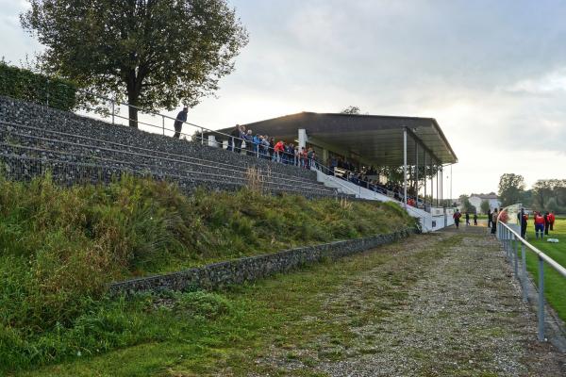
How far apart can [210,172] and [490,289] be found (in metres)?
10.6

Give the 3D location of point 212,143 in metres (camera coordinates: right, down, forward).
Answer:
(-3.38, -2.16, 23.02)

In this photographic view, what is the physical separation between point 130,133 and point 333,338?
11.4 metres

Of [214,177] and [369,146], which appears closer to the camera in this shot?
[214,177]

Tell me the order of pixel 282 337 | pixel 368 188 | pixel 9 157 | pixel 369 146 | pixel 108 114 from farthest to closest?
pixel 369 146 > pixel 368 188 > pixel 108 114 > pixel 9 157 > pixel 282 337

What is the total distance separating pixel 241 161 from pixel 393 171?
45059 mm

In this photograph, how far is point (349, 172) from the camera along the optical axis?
31.3m

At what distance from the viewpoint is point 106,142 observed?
13.2m

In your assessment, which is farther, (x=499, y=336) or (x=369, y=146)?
(x=369, y=146)

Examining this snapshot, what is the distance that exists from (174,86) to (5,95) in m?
13.5

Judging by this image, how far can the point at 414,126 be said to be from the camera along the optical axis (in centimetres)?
2888

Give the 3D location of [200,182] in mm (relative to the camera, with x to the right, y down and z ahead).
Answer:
(-2219, -165, 12859)

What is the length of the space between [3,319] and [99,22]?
761 inches

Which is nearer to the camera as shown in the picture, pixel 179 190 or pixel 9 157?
pixel 9 157

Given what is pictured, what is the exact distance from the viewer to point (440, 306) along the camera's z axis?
24.8 ft

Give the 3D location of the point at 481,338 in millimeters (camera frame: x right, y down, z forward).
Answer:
(2385, 1807, 5746)

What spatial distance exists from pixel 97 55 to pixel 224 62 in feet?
24.4

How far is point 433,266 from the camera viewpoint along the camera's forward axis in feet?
40.9

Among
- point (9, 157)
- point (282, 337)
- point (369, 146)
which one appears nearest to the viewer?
point (282, 337)

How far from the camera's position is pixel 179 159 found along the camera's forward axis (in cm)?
1645

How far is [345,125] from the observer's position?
1211 inches

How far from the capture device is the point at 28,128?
424 inches

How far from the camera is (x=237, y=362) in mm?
4785
